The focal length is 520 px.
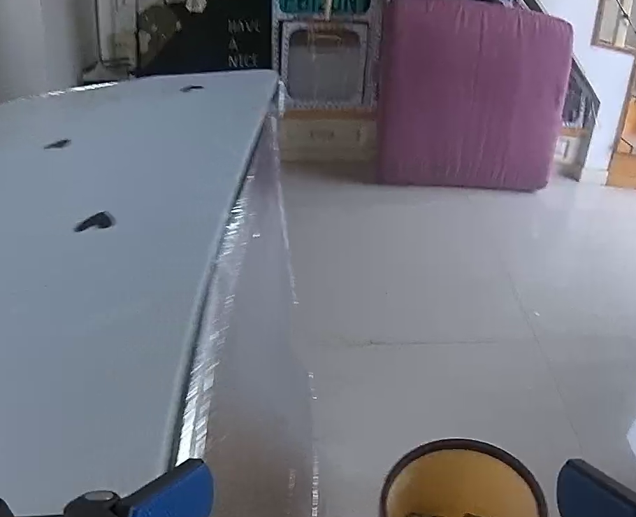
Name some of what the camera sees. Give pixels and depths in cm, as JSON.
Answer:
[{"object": "glossy tiled floor", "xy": [526, 287], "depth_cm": 152.4}, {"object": "pale blue table", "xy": [2, 266], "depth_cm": 28.8}, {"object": "pink mattress", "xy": [474, 95], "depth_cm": 186.5}]

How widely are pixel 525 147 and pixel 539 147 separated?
0.062 meters

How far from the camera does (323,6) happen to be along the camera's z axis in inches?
74.69

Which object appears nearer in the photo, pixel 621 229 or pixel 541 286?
pixel 541 286

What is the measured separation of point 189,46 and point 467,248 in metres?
1.429

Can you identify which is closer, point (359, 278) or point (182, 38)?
point (359, 278)

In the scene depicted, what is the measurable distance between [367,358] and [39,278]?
3.520ft

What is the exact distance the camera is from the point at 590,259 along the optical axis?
1.679 metres

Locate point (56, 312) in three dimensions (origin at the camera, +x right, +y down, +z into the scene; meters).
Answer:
(-0.136, 0.023, 0.247)

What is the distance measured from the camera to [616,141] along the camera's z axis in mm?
2137

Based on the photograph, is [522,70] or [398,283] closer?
[398,283]

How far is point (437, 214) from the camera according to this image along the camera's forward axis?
6.271ft

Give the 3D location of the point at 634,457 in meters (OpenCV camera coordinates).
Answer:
(0.724, 0.442, 0.975)

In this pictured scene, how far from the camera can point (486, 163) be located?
2.007 meters

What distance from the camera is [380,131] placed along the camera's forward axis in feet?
6.510

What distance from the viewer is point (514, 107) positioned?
6.180 feet

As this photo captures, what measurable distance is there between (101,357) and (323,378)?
1.044 m

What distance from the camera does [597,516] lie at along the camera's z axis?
0.100m
